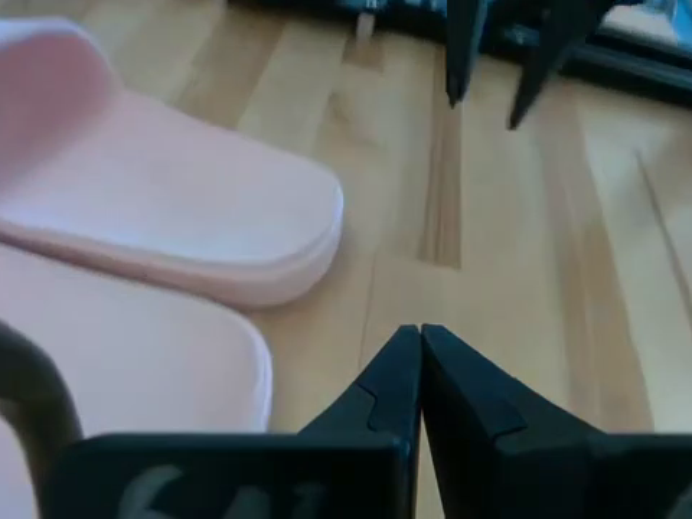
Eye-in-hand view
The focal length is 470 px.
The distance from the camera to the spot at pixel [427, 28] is 361 millimetres.
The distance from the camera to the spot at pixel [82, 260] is 181 millimetres.
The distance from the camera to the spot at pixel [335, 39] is 343 millimetres.
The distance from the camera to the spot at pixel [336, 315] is 205 millimetres.
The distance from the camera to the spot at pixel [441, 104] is 316 millimetres.
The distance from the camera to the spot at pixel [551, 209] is 268 millimetres.
